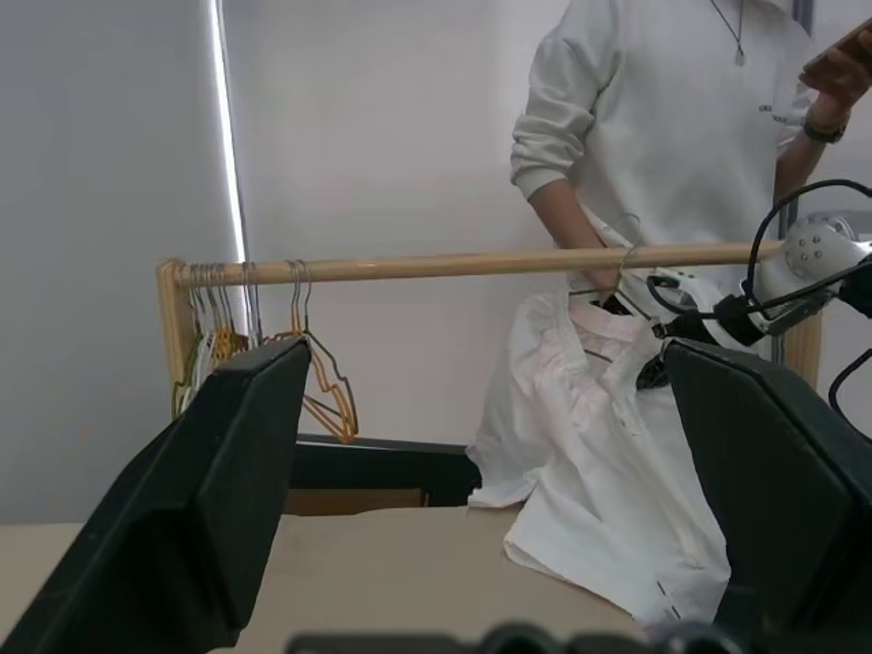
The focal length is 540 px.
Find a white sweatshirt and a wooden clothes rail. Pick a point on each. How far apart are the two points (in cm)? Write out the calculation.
White sweatshirt: at (668, 132), depth ≈ 84.6 cm
Wooden clothes rail: at (177, 275), depth ≈ 66.0 cm
Offset in the image plane ≈ 72.4 cm
Depth offset = 84.6 − 66.0 = 18.6 cm
Distance = √(offset in the image plane² + depth offset²) = √(72.4² + 18.6²) = 74.8 cm
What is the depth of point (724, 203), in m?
0.875
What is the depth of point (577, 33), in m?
0.827
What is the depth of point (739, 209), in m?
0.879
